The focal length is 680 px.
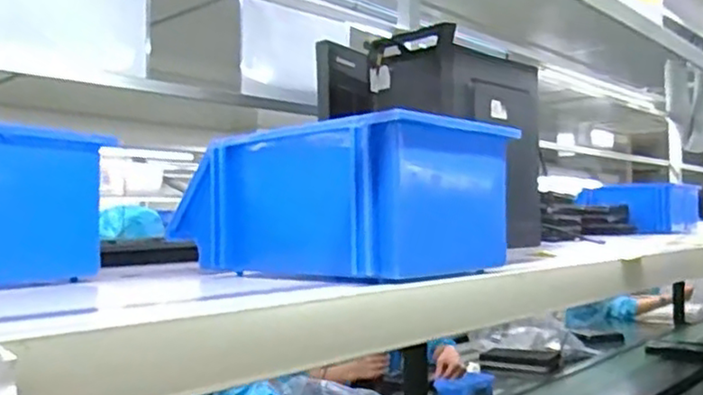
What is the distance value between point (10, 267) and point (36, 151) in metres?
0.110

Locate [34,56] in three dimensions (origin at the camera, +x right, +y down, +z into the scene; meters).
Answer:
(-0.519, -0.231, 1.112)

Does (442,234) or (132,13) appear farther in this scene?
(132,13)

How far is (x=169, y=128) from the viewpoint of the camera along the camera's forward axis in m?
1.630

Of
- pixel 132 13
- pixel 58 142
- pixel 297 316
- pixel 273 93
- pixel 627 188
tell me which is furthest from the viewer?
pixel 627 188

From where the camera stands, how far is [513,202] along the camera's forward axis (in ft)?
4.259

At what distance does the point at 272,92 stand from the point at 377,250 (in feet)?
3.027

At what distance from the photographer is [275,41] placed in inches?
55.70

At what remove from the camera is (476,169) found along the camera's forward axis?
651mm

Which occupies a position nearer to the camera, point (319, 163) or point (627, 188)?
point (319, 163)

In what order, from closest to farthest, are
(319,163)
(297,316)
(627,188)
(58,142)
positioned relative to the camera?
1. (297,316)
2. (58,142)
3. (319,163)
4. (627,188)

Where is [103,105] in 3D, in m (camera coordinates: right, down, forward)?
(-0.534, -0.197, 1.460)

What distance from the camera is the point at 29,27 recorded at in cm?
108.3

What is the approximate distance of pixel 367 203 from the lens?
0.572 metres

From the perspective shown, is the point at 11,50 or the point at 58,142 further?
the point at 11,50

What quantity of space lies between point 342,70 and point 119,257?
603 millimetres

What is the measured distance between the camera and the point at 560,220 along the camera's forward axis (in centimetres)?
158.1

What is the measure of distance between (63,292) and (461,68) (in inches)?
29.23

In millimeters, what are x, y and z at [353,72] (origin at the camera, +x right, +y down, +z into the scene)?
(4, -241, 1309)

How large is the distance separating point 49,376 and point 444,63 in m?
0.901

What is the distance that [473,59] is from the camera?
3.821ft

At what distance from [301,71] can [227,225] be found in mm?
812

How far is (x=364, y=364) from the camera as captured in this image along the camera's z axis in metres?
1.865
